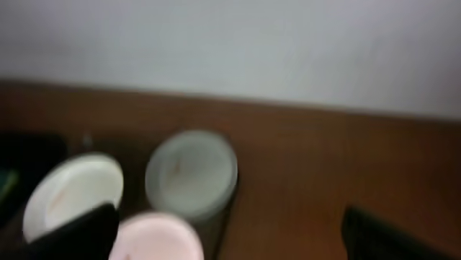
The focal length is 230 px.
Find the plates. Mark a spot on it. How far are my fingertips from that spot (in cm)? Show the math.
Where the fingertips would meet: pixel (227, 215), depth ≈ 9.5 cm
Plates: pixel (191, 173), depth ≈ 49.1 cm
Forward = object depth − fingertip depth = 49.1 − 9.5 = 39.6 cm
Right of the fingertips ≈ -7.6 cm
Down from the fingertips ≈ 5.9 cm
Distance = √(forward² + right² + down²) = √(39.6² + (-7.6)² + 5.9²) = 40.8 cm
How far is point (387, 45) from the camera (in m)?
0.47
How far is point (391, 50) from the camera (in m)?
0.47
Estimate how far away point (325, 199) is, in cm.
44.6
